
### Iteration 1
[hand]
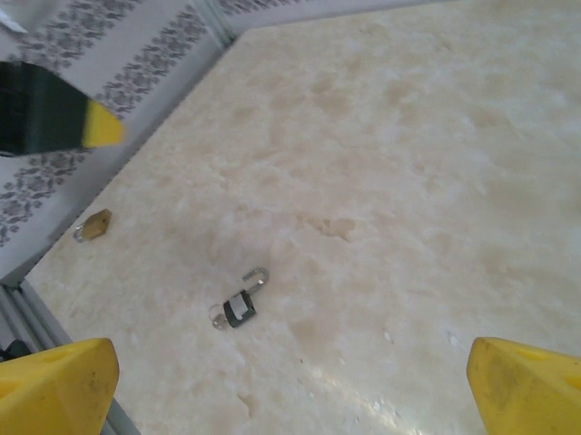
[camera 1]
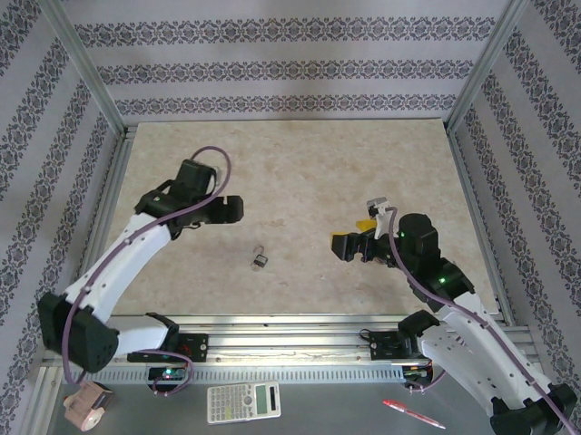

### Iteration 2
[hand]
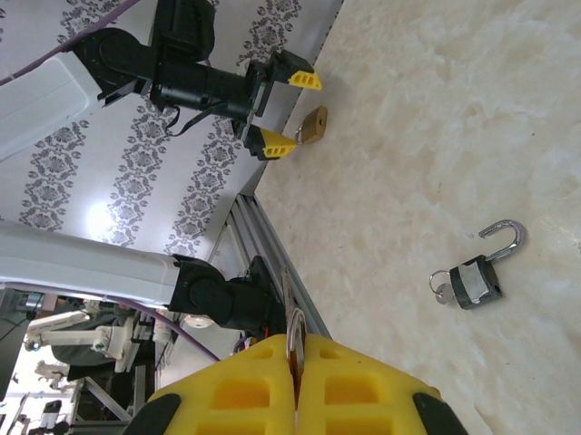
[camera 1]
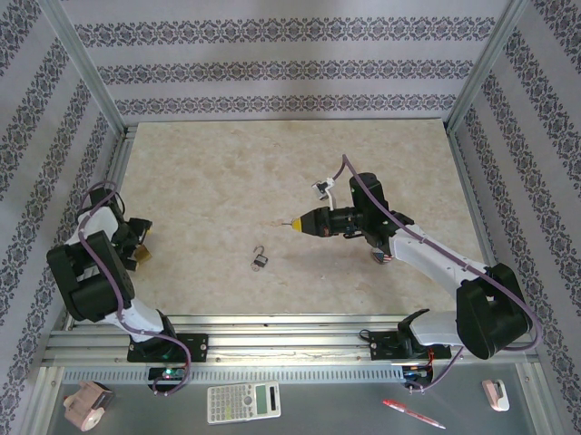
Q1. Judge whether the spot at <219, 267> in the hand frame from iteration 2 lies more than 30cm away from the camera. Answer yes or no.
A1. yes

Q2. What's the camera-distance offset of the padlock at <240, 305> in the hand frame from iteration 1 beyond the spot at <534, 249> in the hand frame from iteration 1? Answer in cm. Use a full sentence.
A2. The difference in camera distance, the padlock at <240, 305> in the hand frame from iteration 1 minus the spot at <534, 249> in the hand frame from iteration 1, is 8.2cm.

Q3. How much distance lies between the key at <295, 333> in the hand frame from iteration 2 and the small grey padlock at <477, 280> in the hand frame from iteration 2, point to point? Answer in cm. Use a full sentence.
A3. Taking depth into account, the key at <295, 333> in the hand frame from iteration 2 and the small grey padlock at <477, 280> in the hand frame from iteration 2 are 20.9cm apart.

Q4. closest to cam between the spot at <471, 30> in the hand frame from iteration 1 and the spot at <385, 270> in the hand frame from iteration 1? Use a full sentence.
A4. Checking the spot at <471, 30> in the hand frame from iteration 1 against the spot at <385, 270> in the hand frame from iteration 1, the one with less depth is the spot at <385, 270> in the hand frame from iteration 1.

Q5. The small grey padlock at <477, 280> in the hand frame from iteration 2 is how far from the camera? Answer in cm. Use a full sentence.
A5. In camera coordinates, the small grey padlock at <477, 280> in the hand frame from iteration 2 has a depth of 24.9cm.

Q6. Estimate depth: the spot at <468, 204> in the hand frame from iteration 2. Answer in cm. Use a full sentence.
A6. Measured from the camera, the spot at <468, 204> in the hand frame from iteration 2 is 28.5cm away.

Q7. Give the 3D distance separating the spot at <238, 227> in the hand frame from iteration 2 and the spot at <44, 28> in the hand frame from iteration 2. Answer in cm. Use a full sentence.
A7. Between the spot at <238, 227> in the hand frame from iteration 2 and the spot at <44, 28> in the hand frame from iteration 2, the distance is 44.4cm.

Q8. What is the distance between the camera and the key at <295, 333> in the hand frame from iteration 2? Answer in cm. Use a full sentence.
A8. The key at <295, 333> in the hand frame from iteration 2 lies at roughly 8.6cm from the camera.

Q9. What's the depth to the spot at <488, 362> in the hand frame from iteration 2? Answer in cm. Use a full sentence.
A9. Along the camera's viewing axis, the spot at <488, 362> in the hand frame from iteration 2 is 24.0cm out.

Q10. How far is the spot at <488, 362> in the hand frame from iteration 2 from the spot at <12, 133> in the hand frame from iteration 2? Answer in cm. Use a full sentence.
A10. distance from the spot at <488, 362> in the hand frame from iteration 2 to the spot at <12, 133> in the hand frame from iteration 2 is roughly 46.9cm

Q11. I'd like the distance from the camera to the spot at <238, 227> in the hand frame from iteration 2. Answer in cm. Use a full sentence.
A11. The estimated depth of the spot at <238, 227> in the hand frame from iteration 2 from the camera is 71.5cm.

